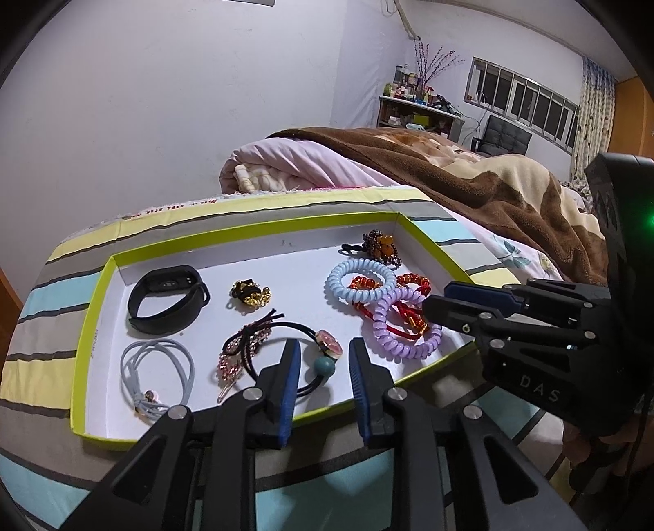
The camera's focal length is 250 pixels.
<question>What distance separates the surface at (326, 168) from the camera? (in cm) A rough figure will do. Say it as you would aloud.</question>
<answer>Forty-seven centimetres</answer>
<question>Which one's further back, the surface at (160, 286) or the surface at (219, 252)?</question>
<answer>The surface at (219, 252)</answer>
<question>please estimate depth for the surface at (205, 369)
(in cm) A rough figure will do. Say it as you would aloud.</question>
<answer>Thirteen centimetres</answer>
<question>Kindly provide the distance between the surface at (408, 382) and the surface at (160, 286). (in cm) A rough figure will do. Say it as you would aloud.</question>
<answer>Nineteen centimetres</answer>
